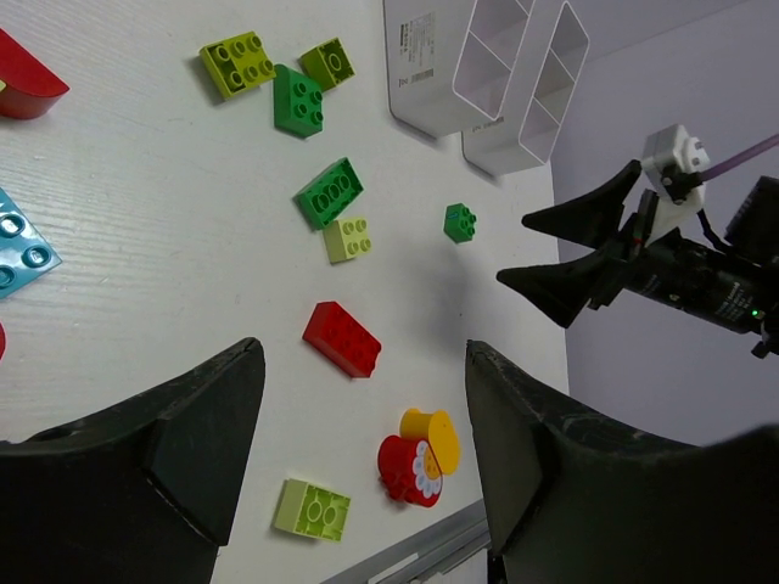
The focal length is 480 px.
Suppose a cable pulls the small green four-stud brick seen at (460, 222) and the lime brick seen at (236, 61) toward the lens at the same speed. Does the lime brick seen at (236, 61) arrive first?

yes

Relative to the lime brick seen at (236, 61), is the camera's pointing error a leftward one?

no

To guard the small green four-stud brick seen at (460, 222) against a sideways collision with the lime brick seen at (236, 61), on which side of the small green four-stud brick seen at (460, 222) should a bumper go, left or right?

left

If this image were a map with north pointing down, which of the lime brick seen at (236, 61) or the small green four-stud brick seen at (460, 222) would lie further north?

the small green four-stud brick

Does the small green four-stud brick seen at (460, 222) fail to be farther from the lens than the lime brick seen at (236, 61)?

no

